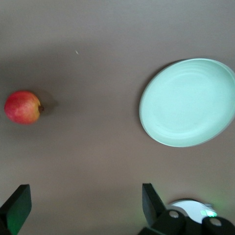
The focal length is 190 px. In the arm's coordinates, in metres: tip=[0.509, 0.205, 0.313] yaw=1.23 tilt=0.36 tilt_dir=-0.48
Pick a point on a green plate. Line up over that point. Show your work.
Green plate: at (191, 102)
Spot straight below the gripper: (99, 82)
Offset right in the image ≈ 0.222 m
Offset up in the image ≈ -0.051 m
Image right, in the arm's axes = (cos(yaw), sin(yaw)) = (cos(1.23), sin(1.23)) = (0.334, 0.942)
Image up, in the arm's axes = (-sin(yaw), cos(yaw)) = (-0.942, 0.334)
Move = offset right × image right + offset up × image up = 0.222 × (0.334, 0.942) + (-0.051) × (-0.942, 0.334) = (0.122, 0.192) m
Target = tip + move = (0.509, 0.205) + (0.122, 0.192) = (0.631, 0.397) m
Length of the move = √(0.122² + 0.192²) = 0.227 m
Lined up before moving (within 0.02 m)? 0.227 ≥ 0.02, so no
